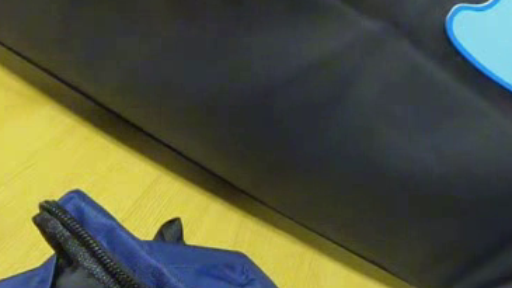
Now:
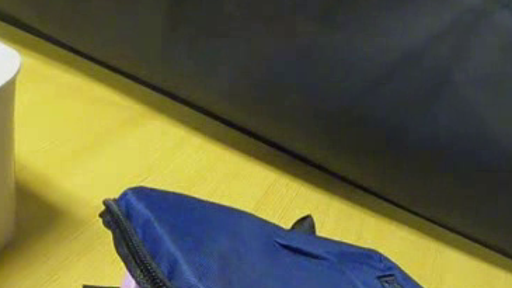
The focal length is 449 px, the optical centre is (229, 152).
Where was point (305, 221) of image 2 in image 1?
[173, 223]
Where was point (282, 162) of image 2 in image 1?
[167, 159]
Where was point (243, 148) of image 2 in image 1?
[127, 142]
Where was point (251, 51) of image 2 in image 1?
[143, 49]
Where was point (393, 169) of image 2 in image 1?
[272, 177]
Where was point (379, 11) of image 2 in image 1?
[276, 25]
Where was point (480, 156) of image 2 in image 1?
[360, 175]
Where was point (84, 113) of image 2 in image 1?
out of view
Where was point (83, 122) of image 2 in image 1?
out of view
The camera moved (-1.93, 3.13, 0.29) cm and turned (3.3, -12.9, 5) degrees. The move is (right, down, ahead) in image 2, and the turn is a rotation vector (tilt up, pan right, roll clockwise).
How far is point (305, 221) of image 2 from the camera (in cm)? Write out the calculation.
Match in image 1: (173, 223)
Lens distortion: too large to triangulate
Depth ≈ 47.9 cm
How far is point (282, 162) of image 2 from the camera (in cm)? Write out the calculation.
Match in image 1: (167, 159)
Lens distortion: small
Corrected for the turn = (167, 159) rotated by (-3.3, 12.9, -5) degrees = (270, 186)
Shift in y = 186 - 162 = 24 px
Pixels from centre = 186 - 152 = 34 px
Depth = (focal length × move down - pixels from centre × move ahead) / shift = (449 × 3.13 - 34 × 0.29) / 24 = (1405.37 - 9.86) / 24 = 1395.51 / 24 = 58.1 cm
